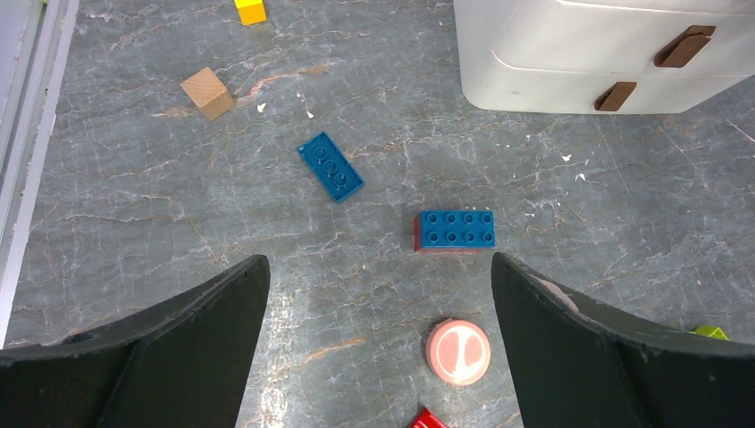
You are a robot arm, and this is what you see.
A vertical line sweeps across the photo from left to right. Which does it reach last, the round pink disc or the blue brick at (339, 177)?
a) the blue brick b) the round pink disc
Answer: b
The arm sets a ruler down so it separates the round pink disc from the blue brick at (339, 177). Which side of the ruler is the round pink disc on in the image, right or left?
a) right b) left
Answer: a
